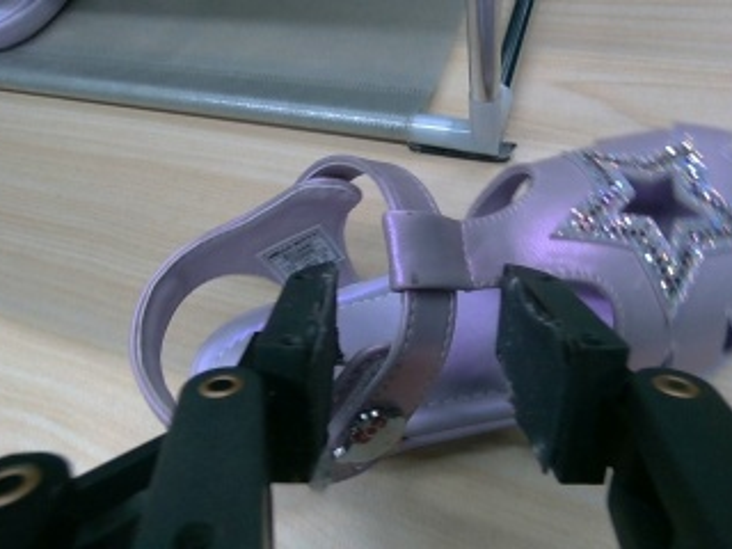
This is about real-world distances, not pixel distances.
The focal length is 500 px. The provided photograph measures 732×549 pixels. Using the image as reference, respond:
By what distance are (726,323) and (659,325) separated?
0.062 feet

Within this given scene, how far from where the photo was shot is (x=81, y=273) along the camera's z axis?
0.655ft

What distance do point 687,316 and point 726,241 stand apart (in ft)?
0.067

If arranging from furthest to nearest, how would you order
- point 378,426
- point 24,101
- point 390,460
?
point 24,101
point 390,460
point 378,426

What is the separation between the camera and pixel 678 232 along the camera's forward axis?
4.46 inches

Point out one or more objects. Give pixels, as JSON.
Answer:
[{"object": "sandal", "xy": [488, 284]}]

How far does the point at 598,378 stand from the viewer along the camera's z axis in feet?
0.228

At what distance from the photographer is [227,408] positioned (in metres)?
0.065

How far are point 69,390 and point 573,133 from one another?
20.6 cm

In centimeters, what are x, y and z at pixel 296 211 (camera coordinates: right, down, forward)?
(-1.8, -1.7, 13.1)

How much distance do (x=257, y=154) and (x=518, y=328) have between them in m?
0.156

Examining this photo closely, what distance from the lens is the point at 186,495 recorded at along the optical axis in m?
0.052

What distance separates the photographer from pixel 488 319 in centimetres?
13.1

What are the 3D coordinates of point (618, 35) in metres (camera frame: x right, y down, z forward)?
(0.106, -0.100, 0.204)

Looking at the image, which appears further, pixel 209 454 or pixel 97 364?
pixel 97 364

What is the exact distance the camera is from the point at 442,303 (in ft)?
0.327

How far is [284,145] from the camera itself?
8.25 inches

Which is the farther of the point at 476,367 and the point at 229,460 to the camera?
the point at 476,367
